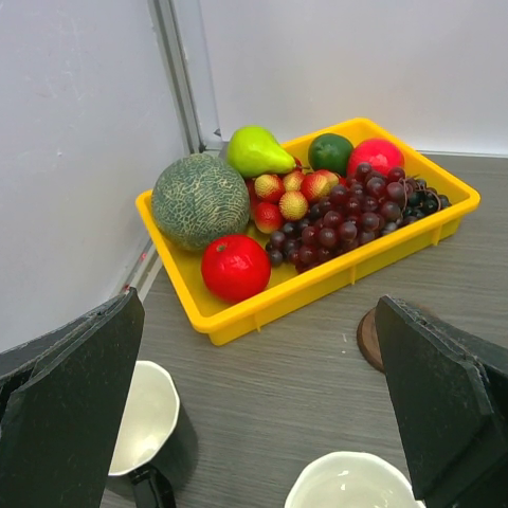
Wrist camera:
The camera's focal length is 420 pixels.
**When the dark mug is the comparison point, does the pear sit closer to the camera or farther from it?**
Farther

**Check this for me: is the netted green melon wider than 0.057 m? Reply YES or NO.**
YES

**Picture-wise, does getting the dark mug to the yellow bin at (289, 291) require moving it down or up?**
Up

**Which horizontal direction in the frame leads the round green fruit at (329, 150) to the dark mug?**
Left

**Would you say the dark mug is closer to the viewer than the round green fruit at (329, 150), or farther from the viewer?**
Closer

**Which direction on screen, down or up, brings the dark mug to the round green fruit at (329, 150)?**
Up

